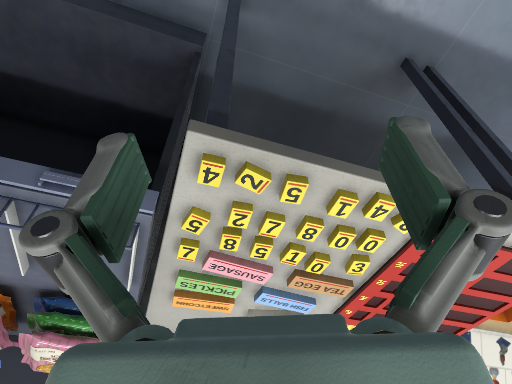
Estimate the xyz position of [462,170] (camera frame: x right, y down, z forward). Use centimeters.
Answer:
(95.6, -10.0, 154.6)

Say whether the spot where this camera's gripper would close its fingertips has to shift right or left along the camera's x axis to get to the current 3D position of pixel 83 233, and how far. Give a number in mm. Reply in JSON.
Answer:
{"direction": "left", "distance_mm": 55}

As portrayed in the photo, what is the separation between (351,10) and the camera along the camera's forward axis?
3.531 feet

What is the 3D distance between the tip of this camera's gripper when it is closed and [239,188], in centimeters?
33.2

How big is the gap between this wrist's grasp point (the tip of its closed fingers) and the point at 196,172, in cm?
32.1

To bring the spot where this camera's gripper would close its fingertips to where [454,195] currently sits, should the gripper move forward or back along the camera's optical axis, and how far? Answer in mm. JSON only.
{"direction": "back", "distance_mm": 38}

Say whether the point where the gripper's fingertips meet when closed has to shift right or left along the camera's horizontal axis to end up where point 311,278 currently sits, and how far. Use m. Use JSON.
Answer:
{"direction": "right", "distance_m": 0.098}

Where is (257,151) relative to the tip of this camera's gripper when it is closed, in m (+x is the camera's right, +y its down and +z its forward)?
(0.000, -0.034, 0.287)

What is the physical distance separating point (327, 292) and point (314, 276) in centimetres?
5.3

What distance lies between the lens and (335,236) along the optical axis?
517 mm

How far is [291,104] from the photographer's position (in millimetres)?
1308

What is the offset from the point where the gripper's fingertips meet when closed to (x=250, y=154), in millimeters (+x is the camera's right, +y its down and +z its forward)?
(-9, -30, 290)

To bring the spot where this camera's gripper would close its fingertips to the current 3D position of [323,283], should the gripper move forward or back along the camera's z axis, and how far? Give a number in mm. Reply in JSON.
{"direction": "forward", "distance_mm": 475}

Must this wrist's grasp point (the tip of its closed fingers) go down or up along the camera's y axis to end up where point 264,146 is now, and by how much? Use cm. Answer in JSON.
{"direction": "up", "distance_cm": 4.1}

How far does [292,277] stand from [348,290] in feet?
0.374

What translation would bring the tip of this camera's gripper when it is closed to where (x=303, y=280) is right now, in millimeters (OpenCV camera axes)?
(84, 177, 468)

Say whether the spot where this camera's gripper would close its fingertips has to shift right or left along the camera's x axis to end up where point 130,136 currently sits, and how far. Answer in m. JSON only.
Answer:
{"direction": "left", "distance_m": 0.050}

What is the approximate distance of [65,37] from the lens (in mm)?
1015

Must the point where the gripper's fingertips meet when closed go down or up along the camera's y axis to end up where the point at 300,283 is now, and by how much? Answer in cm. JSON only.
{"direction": "down", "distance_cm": 18.5}

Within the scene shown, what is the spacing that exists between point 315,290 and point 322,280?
0.108 feet
